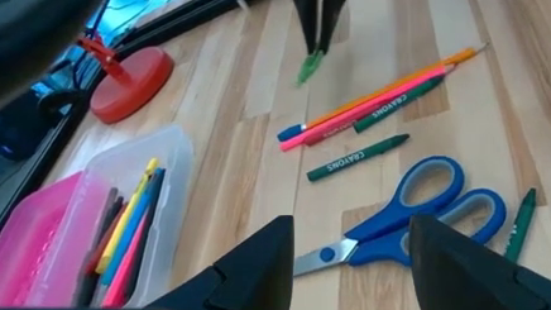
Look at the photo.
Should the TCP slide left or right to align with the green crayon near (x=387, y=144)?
Right
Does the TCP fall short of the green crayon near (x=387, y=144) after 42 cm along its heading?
No
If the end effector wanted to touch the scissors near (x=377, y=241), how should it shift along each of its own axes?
3.0 cm to the right, 8.5 cm down, 14.0 cm forward
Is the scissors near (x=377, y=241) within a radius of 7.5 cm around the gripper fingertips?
No
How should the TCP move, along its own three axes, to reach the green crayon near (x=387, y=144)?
4.5 cm to the right, 4.1 cm down, 21.1 cm forward
